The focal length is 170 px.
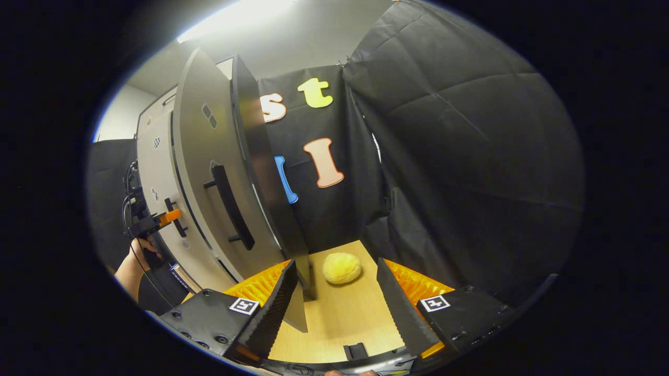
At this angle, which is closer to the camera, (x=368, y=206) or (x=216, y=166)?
(x=216, y=166)

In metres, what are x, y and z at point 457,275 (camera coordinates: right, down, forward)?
(0.642, 0.501, 0.611)

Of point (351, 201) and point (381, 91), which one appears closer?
point (381, 91)

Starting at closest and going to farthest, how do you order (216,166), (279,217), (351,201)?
(216,166)
(279,217)
(351,201)

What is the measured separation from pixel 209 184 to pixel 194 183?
0.091 feet

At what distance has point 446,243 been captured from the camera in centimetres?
65.1

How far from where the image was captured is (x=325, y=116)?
3.159 ft

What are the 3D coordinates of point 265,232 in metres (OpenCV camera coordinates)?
(-0.181, 0.116, 0.394)

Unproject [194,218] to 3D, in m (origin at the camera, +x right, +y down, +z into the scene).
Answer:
(-0.189, 0.039, 0.163)

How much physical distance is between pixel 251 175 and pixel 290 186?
0.584 m

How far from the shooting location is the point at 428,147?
54.1cm

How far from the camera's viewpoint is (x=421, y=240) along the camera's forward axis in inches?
33.17

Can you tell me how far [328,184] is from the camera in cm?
102.2

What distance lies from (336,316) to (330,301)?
0.324 ft

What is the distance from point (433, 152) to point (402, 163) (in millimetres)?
246

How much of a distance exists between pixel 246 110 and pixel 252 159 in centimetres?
19.5

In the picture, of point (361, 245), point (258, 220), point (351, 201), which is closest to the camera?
point (258, 220)

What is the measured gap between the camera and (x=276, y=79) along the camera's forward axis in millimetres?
857

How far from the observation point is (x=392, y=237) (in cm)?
101.2

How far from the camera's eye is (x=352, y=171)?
1.047 meters

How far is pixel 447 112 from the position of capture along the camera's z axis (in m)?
0.375

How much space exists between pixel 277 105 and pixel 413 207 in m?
1.076

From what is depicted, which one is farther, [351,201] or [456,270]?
[351,201]
